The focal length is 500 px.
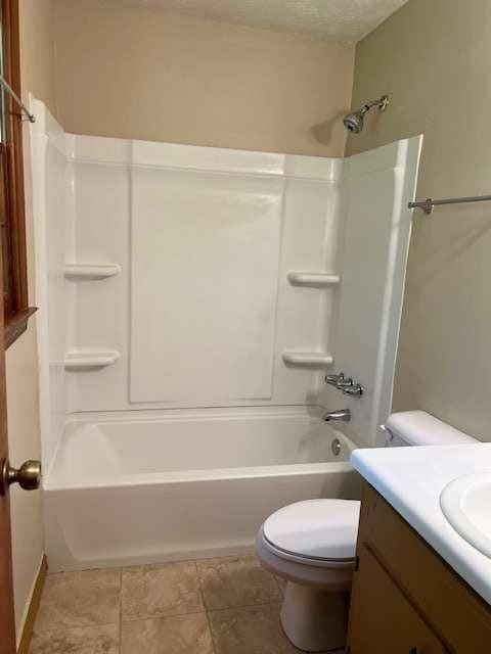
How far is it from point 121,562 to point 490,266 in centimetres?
178

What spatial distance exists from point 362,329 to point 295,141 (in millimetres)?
1049

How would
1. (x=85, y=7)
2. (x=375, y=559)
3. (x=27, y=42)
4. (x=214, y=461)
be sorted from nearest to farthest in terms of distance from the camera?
1. (x=375, y=559)
2. (x=27, y=42)
3. (x=85, y=7)
4. (x=214, y=461)

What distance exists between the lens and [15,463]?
5.02ft

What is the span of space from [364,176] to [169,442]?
1.69 meters

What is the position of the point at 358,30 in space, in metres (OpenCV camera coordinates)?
(0.54, -1.43, 2.38)

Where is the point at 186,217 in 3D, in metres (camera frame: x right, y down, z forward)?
(-0.30, -0.56, 2.53)

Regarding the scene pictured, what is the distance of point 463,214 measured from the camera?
1.77 metres

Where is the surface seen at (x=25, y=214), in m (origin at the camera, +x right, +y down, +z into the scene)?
(-0.74, -0.38, 1.66)

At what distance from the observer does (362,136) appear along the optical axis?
247cm

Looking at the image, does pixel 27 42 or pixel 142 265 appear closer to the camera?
pixel 27 42

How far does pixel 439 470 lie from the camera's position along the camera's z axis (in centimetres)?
109

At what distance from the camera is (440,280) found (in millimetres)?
1894

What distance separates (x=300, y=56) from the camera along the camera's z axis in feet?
8.28

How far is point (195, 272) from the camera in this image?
258cm

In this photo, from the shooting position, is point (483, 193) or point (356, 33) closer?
point (483, 193)

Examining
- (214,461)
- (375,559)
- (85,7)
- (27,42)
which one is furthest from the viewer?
(214,461)

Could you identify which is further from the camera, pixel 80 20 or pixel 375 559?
pixel 80 20

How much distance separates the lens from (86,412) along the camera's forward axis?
255cm

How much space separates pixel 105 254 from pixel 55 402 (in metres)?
0.76

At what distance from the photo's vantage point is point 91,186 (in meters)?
2.39

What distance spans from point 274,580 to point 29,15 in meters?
2.28

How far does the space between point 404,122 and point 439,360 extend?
1.03 m
